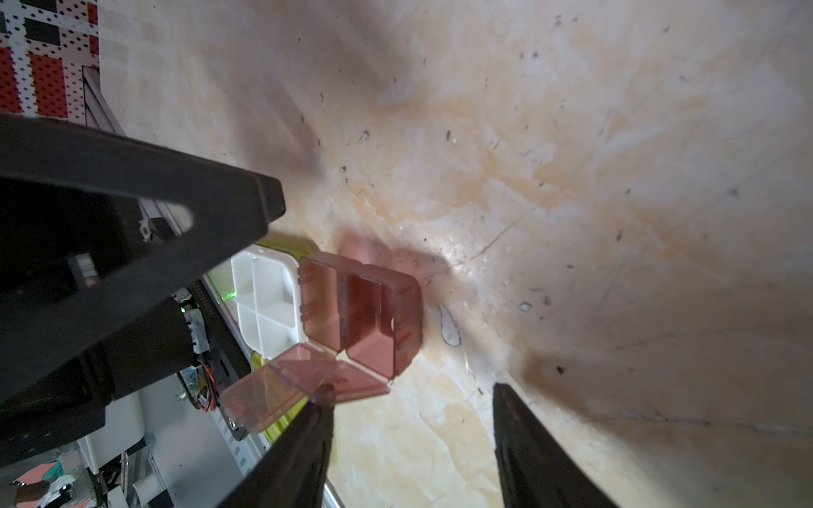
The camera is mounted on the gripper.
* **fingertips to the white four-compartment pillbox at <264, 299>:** 0.109 meters
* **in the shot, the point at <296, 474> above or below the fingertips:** below
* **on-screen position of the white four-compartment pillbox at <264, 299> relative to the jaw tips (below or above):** above
